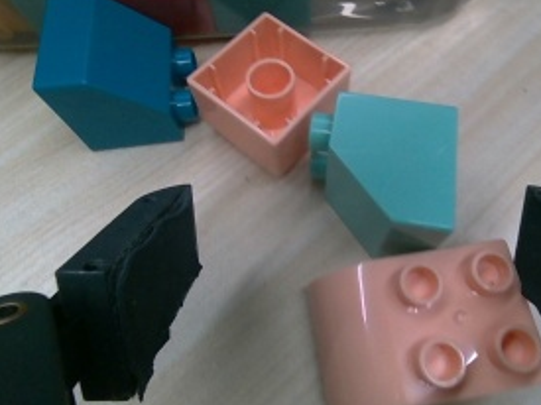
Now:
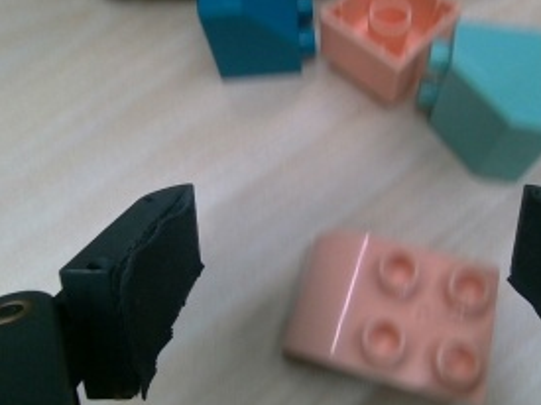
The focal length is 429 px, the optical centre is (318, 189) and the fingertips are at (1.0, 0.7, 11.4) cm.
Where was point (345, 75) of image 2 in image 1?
[229, 140]
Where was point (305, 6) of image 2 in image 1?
[185, 63]
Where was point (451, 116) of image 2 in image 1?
[341, 197]
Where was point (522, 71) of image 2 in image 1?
[408, 154]
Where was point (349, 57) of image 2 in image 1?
[228, 126]
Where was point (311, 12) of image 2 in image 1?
[191, 71]
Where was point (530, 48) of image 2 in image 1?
[418, 124]
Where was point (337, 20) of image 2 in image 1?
[207, 91]
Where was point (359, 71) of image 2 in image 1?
[239, 141]
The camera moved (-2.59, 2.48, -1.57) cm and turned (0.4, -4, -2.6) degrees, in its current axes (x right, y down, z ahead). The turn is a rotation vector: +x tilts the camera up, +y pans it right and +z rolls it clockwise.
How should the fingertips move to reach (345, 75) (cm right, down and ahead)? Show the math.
Same point in image 1: (229, 140)
Lens distortion: small
Without the rotation = (229, 140) rotated by (-0.4, 4, 2.6) degrees = (262, 140)
Parallax in x = 262 - 345 = -83 px
Pixels from centre = 262 - 318 = -56 px
Depth = (focal length * move right - pixels from centre * move ahead) / parallax = (429 * (-2.59) - (-56) * (-1.57)) / (-83) = (-1111.11 - 87.92) / (-83) = -1199.03 / (-83) = 14.4 cm
Right of the camera = (x - centre x) * depth / focal length = (345 - 318) * 14.4 / 429 = 0.9 cm
Down from the camera = (y - centre y) * depth / focal length = (75 - 189) * 14.4 / 429 = -3.8 cm
From the fingertips = (right, down, depth) - fingertips = (0.9, -3.8, 14.4) - (1.0, 0.7, 11.4) = (-0.1, -4.5, 3.0) cm
Would closing now pinch that exact spot? no
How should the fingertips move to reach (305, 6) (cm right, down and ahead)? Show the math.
Same point in image 1: (185, 63)
Lens distortion: small
Without the rotation = (185, 63) rotated by (-0.4, 4, 2.6) degrees = (223, 63)
Parallax in x = 223 - 305 = -82 px
Pixels from centre = 223 - 318 = -95 px
Depth = (focal length * move right - pixels from centre * move ahead) / parallax = (429 * (-2.59) - (-95) * (-1.57)) / (-82) = (-1111.11 - 149.15) / (-82) = -1260.26 / (-82) = 15.4 cm
Right of the camera = (x - centre x) * depth / focal length = (305 - 318) * 15.4 / 429 = -0.5 cm
Down from the camera = (y - centre y) * depth / focal length = (6 - 189) * 15.4 / 429 = -6.6 cm
From the fingertips = (right, down, depth) - fingertips = (-0.5, -6.6, 15.4) - (1.0, 0.7, 11.4) = (-1.5, -7.3, 4.0) cm
Would closing now pinch that exact spot? no
